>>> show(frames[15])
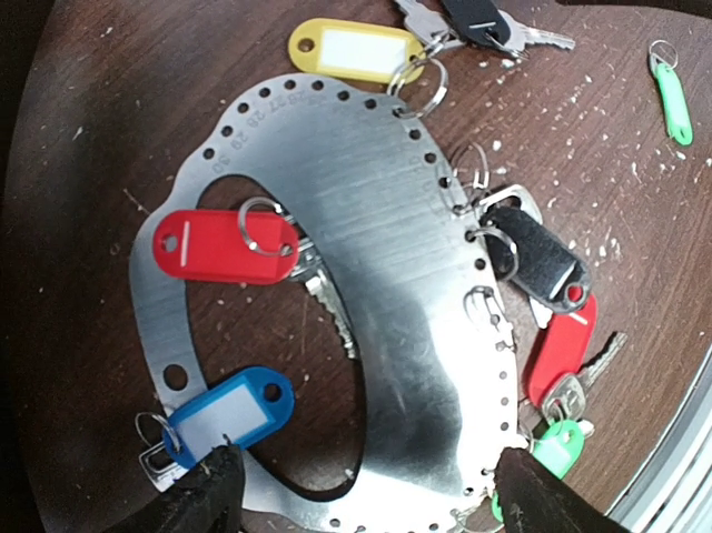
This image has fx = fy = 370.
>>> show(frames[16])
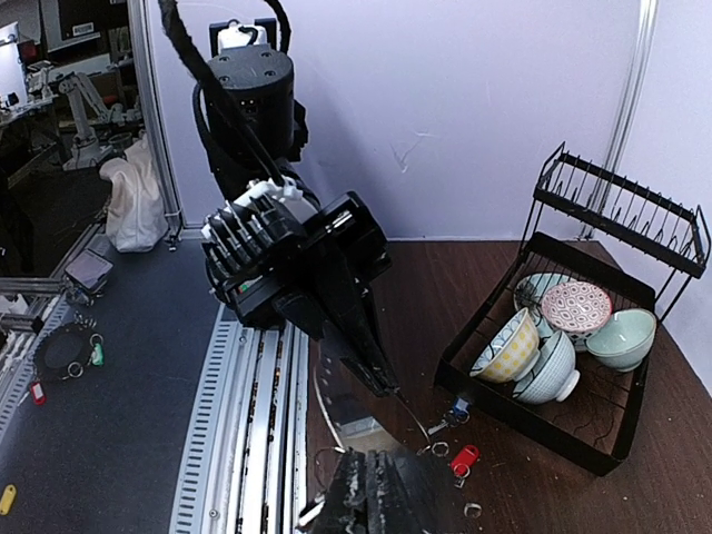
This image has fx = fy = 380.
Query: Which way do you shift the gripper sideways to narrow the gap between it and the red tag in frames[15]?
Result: left
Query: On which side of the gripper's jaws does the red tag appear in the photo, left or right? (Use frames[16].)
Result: right
